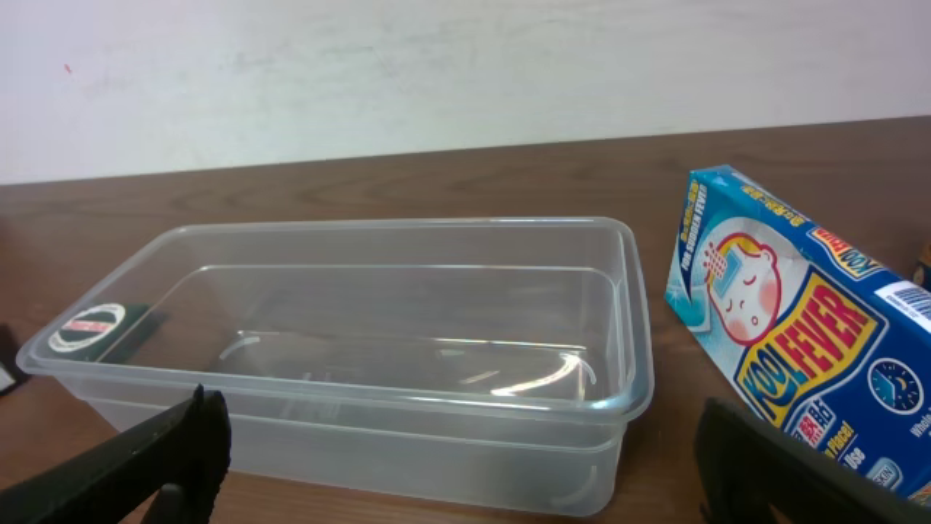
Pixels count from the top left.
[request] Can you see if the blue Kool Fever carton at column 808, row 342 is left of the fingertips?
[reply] No
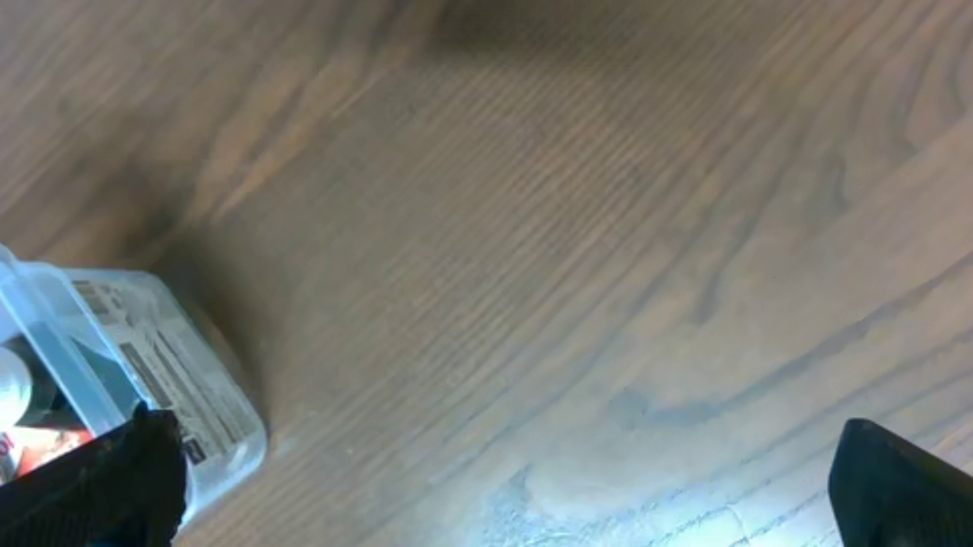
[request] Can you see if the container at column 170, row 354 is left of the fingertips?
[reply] Yes
